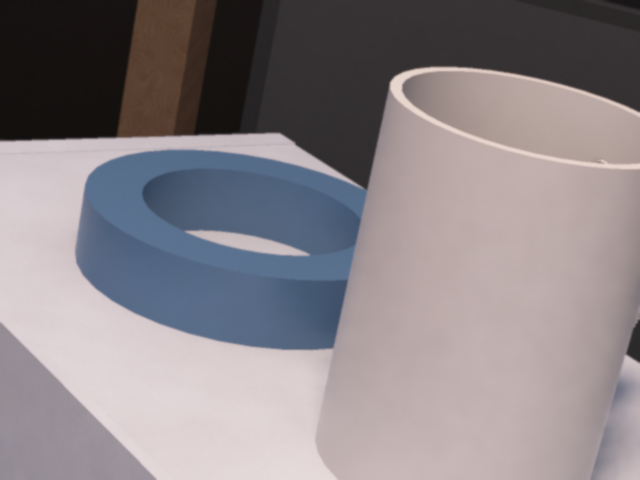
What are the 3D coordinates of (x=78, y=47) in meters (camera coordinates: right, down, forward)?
(-0.505, -0.402, 3.451)

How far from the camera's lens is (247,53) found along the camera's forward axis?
3425mm

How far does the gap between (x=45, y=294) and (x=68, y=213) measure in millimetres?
73

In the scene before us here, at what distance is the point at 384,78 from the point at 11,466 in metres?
0.401

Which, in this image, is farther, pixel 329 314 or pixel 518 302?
pixel 329 314

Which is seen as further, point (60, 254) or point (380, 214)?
point (60, 254)

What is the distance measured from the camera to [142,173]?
568 mm

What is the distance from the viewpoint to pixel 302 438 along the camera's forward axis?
18.18 inches

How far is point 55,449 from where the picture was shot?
1.544 ft

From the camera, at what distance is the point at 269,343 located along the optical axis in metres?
0.512

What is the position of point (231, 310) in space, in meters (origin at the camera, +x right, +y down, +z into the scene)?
(-0.027, 0.022, 0.507)

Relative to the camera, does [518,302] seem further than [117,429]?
No

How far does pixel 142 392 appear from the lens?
46.9 cm

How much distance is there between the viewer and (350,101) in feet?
2.797

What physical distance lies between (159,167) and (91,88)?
9.672ft

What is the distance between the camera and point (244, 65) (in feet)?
11.268

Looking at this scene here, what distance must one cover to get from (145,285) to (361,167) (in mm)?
360

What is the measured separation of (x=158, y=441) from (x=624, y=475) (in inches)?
5.39

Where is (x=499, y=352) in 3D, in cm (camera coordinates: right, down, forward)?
(4.5, 2.8, 41.1)

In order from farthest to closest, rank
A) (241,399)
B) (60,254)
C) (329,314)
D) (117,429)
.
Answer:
(60,254) > (329,314) > (241,399) > (117,429)

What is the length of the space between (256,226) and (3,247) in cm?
9.7

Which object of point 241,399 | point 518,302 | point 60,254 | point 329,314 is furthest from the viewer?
point 60,254

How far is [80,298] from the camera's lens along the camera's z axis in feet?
1.708
